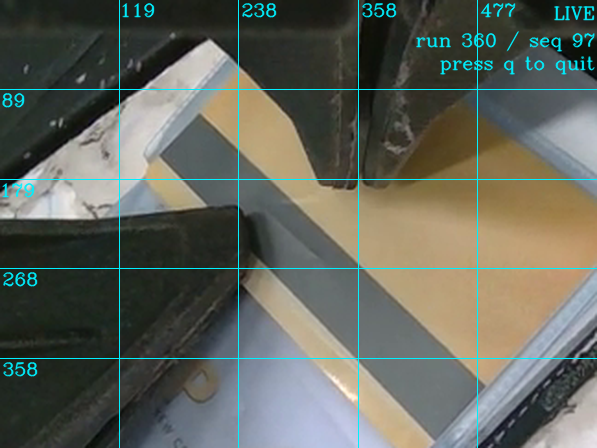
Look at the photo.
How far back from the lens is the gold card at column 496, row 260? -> 13.7 cm
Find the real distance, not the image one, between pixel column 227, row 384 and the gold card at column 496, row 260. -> 6.1 cm
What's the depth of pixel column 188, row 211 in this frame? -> 15.3 cm
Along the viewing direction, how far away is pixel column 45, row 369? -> 13.6 cm
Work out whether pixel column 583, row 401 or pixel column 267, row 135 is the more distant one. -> pixel column 267, row 135
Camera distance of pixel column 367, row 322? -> 14.8 cm
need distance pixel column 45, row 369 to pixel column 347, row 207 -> 6.3 cm
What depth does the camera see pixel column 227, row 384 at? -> 16.3 cm
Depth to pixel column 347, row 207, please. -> 15.5 cm
